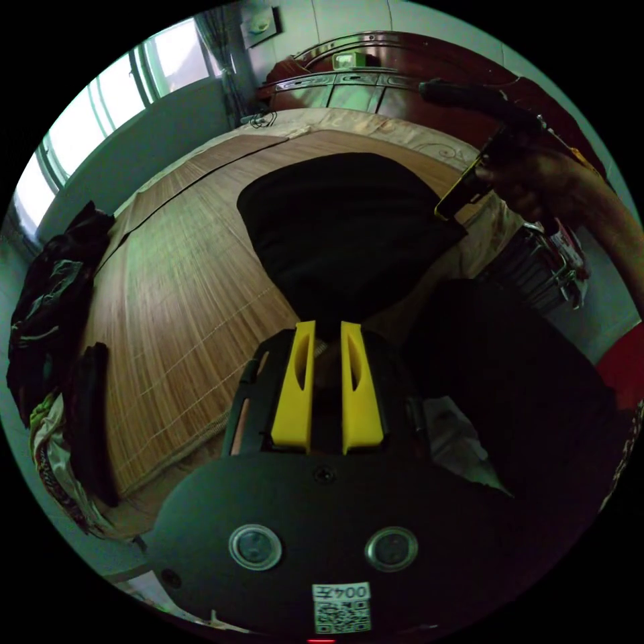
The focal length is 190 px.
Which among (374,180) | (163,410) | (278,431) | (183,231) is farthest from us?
(183,231)

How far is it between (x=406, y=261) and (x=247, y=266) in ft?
0.77

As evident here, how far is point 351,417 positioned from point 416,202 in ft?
1.17

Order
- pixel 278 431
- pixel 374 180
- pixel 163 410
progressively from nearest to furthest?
pixel 278 431 → pixel 163 410 → pixel 374 180

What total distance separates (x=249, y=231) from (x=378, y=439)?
32.2 centimetres

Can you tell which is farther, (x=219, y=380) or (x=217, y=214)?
(x=217, y=214)

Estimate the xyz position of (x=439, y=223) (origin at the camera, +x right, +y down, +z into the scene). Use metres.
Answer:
(0.185, -0.168, 0.247)

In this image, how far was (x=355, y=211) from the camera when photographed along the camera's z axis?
26.5cm

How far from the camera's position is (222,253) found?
0.29 metres

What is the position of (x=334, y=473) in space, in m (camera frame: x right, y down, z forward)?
(0.003, 0.043, 0.046)

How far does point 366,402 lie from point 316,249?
0.22 metres

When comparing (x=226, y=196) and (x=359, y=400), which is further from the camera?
(x=226, y=196)

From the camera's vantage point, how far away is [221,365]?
214 millimetres

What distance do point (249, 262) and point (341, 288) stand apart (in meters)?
0.16

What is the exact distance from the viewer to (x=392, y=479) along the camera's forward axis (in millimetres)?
43

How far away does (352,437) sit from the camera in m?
0.06

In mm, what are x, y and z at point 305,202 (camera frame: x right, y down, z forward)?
(-32, -209, 275)

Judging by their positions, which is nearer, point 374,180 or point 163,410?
point 163,410

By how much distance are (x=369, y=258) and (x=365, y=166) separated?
0.26m

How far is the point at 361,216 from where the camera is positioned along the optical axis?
260 millimetres

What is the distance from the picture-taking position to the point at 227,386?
0.20 meters

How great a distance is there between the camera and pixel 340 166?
303mm

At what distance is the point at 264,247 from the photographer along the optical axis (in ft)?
0.84
